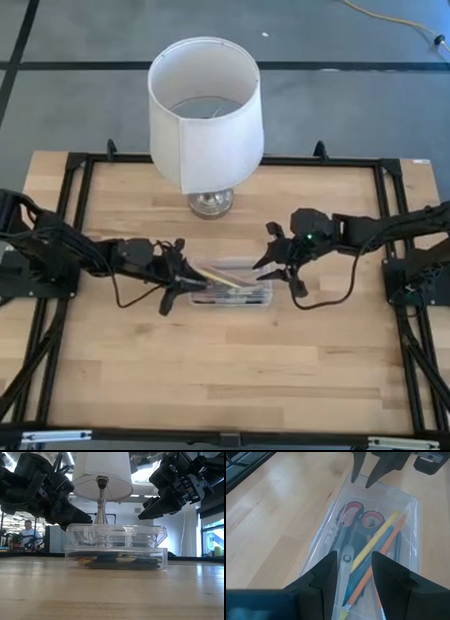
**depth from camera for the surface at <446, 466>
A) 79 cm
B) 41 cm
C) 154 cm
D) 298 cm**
B

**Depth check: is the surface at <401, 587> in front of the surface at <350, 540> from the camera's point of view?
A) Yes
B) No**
A

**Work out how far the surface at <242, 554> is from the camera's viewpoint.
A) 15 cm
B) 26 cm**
B

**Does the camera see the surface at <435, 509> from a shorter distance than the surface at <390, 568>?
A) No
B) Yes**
A

